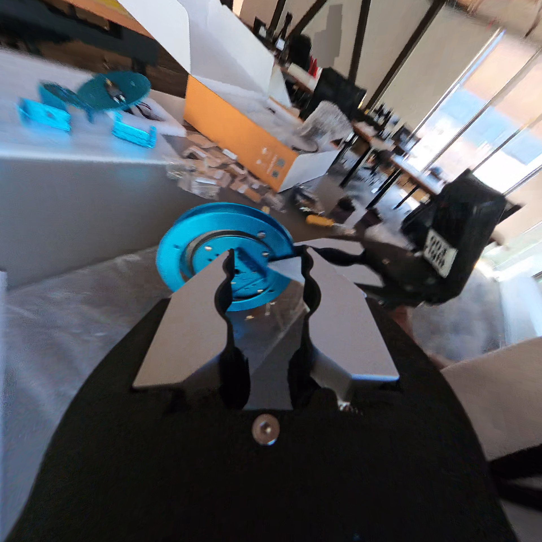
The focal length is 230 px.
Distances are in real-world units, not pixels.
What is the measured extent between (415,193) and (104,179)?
18.630 ft

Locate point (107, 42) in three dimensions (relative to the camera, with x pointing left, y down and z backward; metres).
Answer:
(0.638, -0.893, -0.890)

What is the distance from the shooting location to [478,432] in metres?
0.208

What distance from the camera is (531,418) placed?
0.628 feet

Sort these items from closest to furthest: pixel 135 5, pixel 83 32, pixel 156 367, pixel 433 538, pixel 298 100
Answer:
pixel 433 538, pixel 156 367, pixel 135 5, pixel 83 32, pixel 298 100

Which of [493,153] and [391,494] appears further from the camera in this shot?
[493,153]

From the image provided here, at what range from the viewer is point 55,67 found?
0.407 metres

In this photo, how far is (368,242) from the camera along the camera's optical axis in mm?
246

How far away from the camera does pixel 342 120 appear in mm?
625

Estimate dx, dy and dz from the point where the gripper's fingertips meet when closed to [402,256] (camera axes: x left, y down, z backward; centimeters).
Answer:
(-13.5, -0.1, -8.2)

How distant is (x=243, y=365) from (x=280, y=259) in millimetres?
111

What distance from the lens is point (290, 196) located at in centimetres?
50.8

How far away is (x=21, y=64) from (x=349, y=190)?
3.308 meters

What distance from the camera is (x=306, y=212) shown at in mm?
490

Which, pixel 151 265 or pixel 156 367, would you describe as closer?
pixel 156 367

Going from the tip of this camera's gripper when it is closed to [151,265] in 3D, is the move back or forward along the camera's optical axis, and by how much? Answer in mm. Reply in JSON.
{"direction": "forward", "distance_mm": 93}

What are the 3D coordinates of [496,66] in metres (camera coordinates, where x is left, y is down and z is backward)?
(-3.816, -3.458, -3.845)

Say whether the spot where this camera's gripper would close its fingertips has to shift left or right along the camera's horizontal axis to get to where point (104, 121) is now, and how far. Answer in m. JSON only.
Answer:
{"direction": "left", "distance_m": 0.269}

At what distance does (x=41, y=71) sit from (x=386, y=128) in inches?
109.32

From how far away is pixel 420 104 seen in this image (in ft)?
14.801

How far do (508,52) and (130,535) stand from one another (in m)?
6.483

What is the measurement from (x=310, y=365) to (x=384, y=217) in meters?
3.534

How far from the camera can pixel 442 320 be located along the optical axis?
2.095m

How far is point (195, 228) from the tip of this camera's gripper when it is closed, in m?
0.062

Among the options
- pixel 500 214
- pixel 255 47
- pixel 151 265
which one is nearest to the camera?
pixel 500 214

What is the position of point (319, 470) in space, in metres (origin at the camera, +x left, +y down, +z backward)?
(-0.009, 0.038, -0.044)
